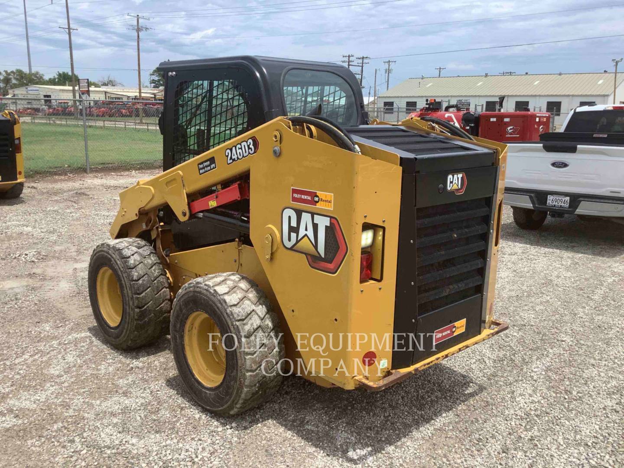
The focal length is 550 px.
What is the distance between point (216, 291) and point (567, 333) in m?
3.50

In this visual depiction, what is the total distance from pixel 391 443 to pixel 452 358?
141 centimetres

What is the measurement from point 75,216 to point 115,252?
605 centimetres

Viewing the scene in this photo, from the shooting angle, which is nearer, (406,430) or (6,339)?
(406,430)

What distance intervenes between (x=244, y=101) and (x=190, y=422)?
85.3 inches

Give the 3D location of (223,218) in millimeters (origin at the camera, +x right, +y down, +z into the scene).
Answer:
(-627, -109, 3877)

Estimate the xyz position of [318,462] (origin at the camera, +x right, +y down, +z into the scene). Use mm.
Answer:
(35, 1281, 3076)

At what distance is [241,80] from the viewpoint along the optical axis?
3811 mm

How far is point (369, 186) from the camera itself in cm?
284

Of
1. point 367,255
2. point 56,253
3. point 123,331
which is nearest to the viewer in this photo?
point 367,255

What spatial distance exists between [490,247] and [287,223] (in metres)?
1.42

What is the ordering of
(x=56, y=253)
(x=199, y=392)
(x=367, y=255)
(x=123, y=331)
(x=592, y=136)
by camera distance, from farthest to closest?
(x=592, y=136)
(x=56, y=253)
(x=123, y=331)
(x=199, y=392)
(x=367, y=255)

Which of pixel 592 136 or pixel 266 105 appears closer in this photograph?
pixel 266 105

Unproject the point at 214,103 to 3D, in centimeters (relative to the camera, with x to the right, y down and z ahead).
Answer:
(-73, -97, 409)

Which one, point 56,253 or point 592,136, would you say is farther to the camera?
point 592,136

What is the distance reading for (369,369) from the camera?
309cm

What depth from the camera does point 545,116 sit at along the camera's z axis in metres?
17.4

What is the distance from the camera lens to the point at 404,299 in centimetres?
315

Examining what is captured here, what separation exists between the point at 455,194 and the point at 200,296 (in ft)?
5.52

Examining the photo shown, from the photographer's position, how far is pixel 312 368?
10.6 feet

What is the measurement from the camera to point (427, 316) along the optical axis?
3.29m

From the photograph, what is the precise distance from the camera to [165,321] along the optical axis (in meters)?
4.43

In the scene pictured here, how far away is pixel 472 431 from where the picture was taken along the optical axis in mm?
3428
